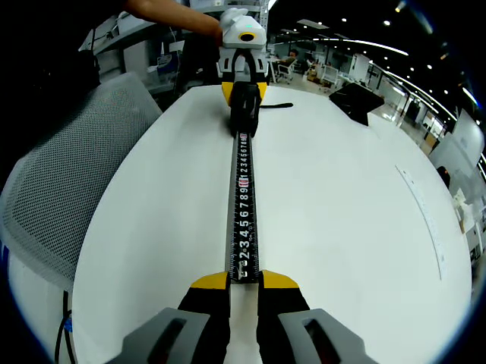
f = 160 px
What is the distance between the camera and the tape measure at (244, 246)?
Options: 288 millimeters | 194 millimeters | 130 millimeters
130 millimeters
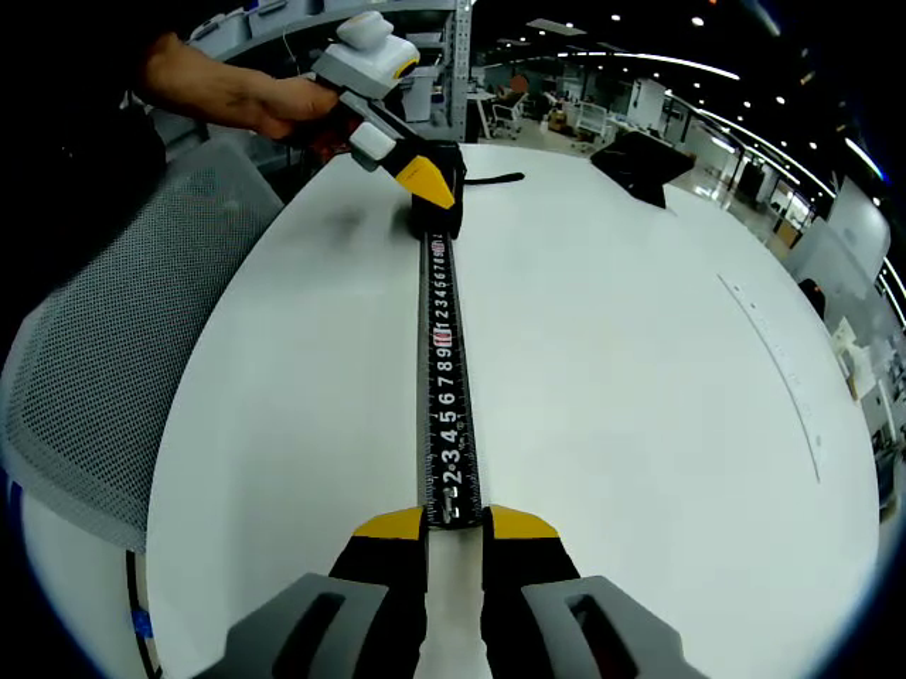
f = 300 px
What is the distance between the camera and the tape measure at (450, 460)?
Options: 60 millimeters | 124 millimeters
124 millimeters
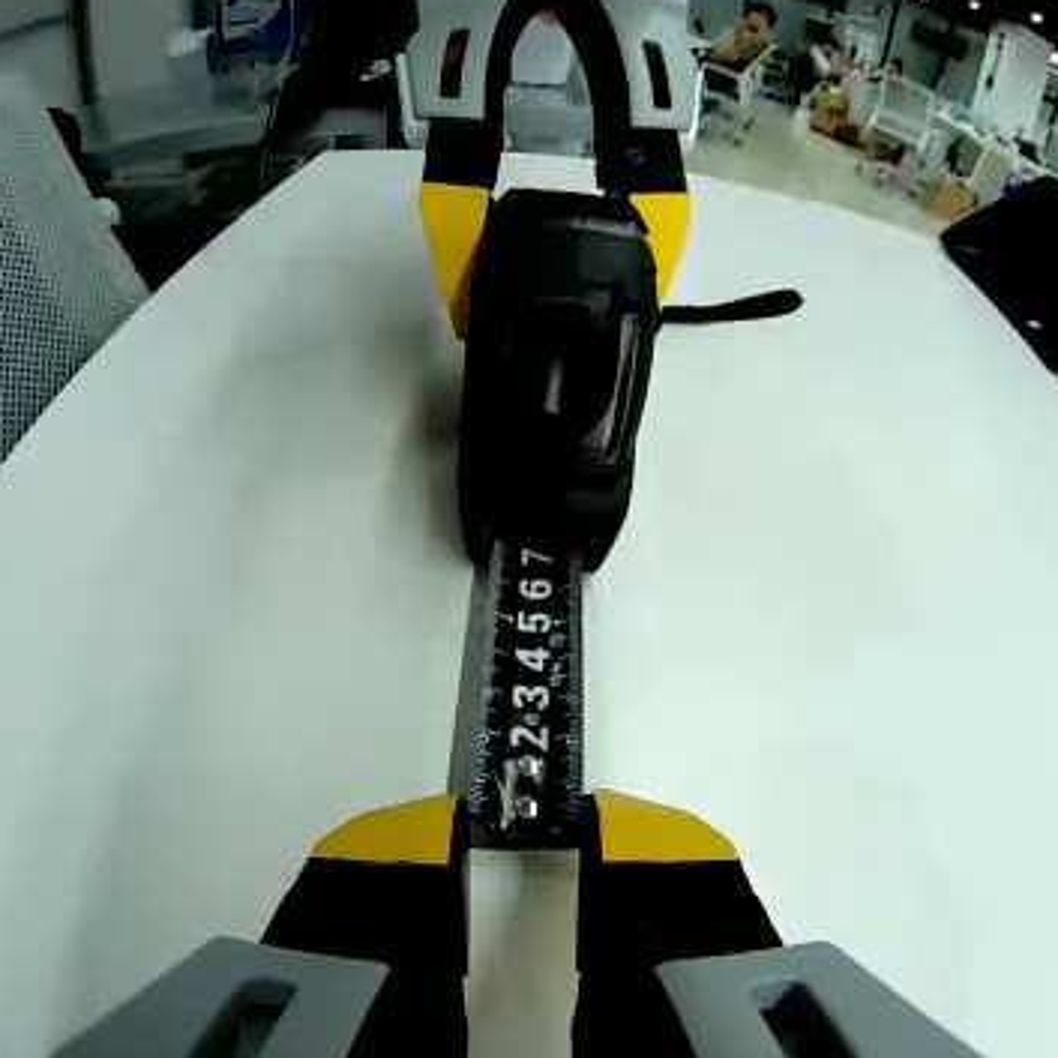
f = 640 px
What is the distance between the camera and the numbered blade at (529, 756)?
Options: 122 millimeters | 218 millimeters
122 millimeters
